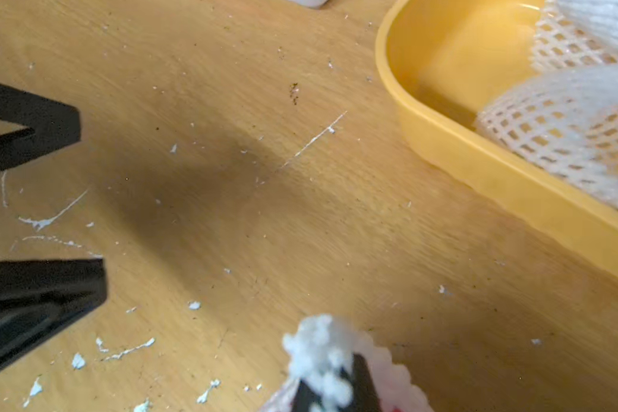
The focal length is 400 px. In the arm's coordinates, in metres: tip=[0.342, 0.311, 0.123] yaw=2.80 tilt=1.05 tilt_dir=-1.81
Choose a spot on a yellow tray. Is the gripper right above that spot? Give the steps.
Yellow tray: pixel (456, 32)
Going straight down, the gripper lands at: (366, 406)
Gap right in the picture ≈ 0.074 m
Gap up in the picture ≈ 0.211 m
Picture right, in the arm's axes = (cos(yaw), sin(yaw)) = (cos(2.80), sin(2.80)) = (-0.942, 0.335)
Picture up, in the arm's axes = (-sin(yaw), cos(yaw)) = (-0.335, -0.942)
Move = gap right × picture right + gap up × picture up = 0.074 × (-0.942, 0.335) + 0.211 × (-0.335, -0.942) = (-0.140, -0.174) m
Target = tip + move = (0.342, 0.311) + (-0.140, -0.174) = (0.202, 0.137) m
Distance to move = √((-0.140)² + (-0.174)²) = 0.223 m
Lined up (within 0.02 m)? 0.223 ≥ 0.02, so no
